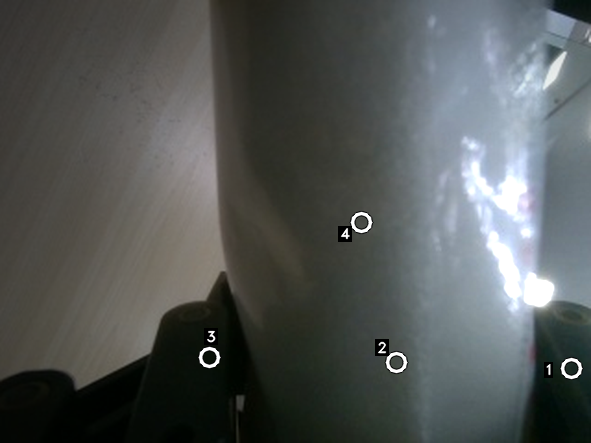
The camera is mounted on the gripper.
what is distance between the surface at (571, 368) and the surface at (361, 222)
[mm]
Around 40 mm.
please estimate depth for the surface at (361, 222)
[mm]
The depth is 58 mm.
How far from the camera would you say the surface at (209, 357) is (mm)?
66 mm from the camera.
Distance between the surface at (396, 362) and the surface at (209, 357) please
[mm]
It's about 30 mm.
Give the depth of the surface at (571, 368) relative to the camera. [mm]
I'd estimate 58 mm.
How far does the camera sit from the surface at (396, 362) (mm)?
About 60 mm.
